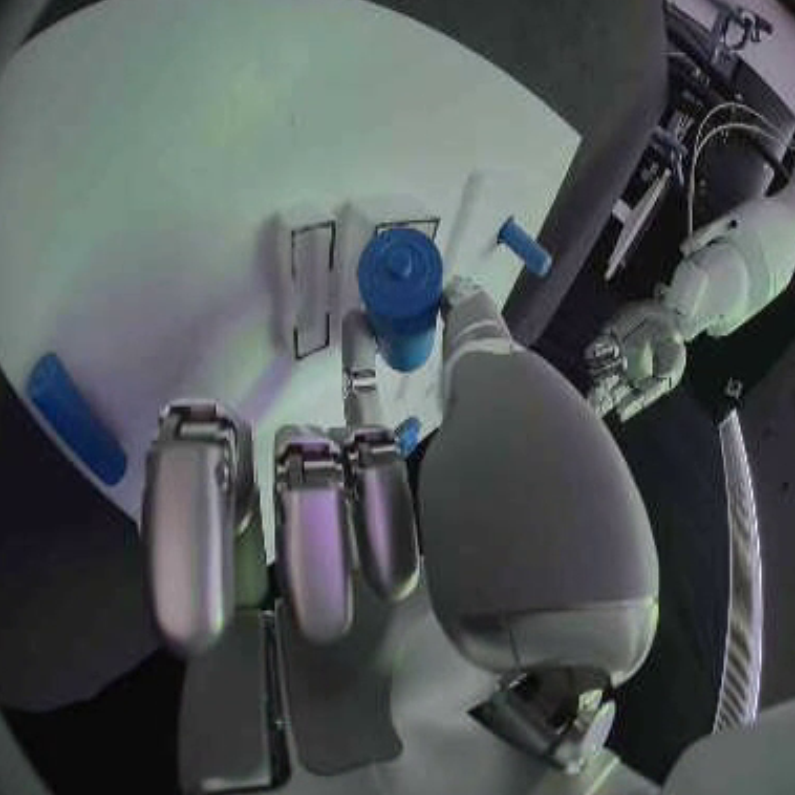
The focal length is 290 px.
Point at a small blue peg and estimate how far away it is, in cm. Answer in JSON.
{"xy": [525, 242], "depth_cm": 19.0}
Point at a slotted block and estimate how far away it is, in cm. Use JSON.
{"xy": [313, 280], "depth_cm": 11.1}
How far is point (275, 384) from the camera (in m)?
0.142
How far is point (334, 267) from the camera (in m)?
0.114
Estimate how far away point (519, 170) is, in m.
0.176
